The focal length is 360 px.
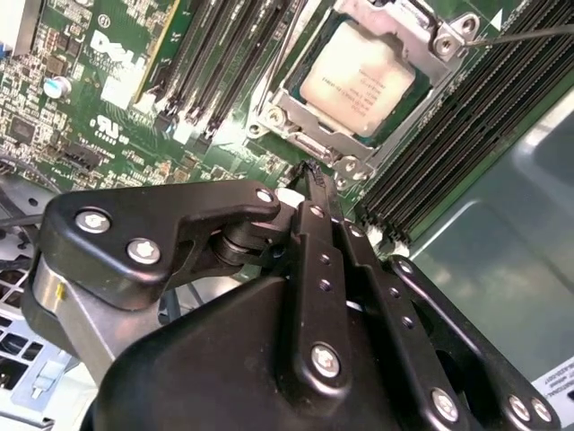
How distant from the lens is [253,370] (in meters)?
0.064

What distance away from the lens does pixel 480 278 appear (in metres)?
0.169

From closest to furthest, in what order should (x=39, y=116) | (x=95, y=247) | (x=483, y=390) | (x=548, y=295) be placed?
1. (x=95, y=247)
2. (x=483, y=390)
3. (x=548, y=295)
4. (x=39, y=116)

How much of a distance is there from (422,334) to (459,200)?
139mm

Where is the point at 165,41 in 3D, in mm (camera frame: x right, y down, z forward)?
(-47, -67, 138)

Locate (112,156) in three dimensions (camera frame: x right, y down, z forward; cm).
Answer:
(-9.5, -3.1, 19.3)

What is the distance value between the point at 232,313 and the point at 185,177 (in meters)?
0.139

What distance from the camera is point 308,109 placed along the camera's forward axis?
17.3cm

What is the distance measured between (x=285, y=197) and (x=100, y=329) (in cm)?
8.7

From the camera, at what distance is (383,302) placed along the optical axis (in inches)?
3.62

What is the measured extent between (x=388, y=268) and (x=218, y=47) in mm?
122

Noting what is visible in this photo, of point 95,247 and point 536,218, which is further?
point 536,218

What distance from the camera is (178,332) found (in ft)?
0.211

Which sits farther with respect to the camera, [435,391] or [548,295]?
[548,295]

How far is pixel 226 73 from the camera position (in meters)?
0.168

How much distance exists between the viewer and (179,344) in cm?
6.2

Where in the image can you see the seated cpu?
(363, 75)

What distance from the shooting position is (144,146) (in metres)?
0.190
